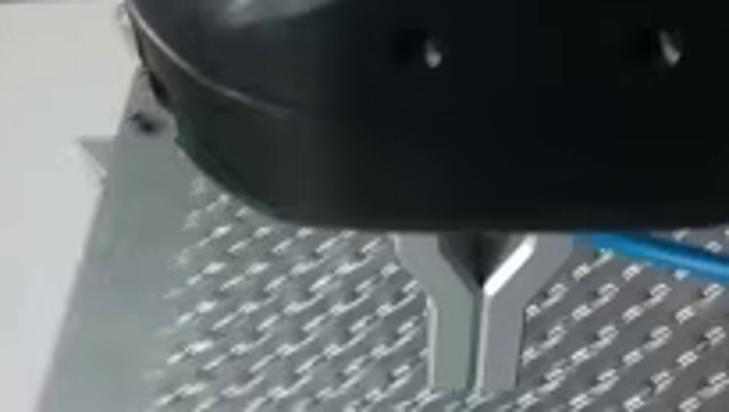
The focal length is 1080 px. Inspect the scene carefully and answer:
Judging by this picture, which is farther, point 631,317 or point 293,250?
point 293,250

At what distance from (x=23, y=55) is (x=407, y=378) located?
31.5cm

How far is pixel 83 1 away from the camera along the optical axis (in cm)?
63.2

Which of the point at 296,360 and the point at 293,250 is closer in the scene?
the point at 296,360

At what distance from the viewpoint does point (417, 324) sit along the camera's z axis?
437 millimetres

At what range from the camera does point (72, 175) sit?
1.778 feet

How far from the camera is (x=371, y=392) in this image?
0.423 metres

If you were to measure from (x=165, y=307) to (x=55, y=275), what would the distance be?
6.6cm

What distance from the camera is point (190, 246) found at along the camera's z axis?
0.484 m

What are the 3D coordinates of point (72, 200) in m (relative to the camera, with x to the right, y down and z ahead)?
(-0.141, -0.002, 0.529)

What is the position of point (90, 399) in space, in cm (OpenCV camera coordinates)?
(-11.4, 8.1, 44.7)

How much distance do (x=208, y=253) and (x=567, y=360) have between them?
0.166 metres

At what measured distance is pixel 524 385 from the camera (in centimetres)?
41.1

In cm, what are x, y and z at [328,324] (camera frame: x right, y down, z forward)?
(-1.5, 4.9, 44.5)

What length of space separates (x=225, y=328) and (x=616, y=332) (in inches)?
6.36

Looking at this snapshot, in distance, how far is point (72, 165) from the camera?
1.791 ft

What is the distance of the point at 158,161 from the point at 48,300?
8.3cm

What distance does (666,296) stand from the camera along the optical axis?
42.2 cm

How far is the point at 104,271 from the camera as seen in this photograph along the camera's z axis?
0.485m

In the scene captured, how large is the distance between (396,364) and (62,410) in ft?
0.464
